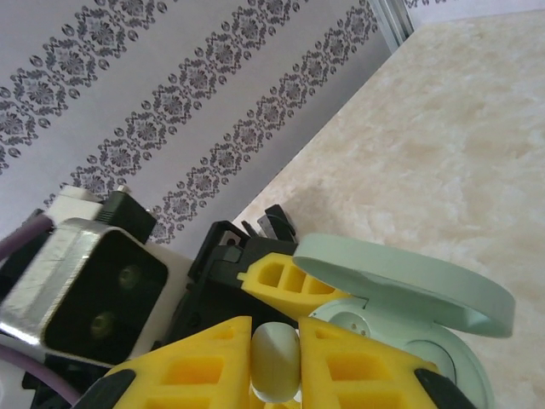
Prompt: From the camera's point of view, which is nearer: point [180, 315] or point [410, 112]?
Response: Point [180, 315]

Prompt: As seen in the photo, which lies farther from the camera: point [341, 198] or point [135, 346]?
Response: Point [341, 198]

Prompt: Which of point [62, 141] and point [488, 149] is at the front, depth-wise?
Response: Point [488, 149]

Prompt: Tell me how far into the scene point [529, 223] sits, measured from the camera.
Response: 302 mm

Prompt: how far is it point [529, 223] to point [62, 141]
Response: 592 mm

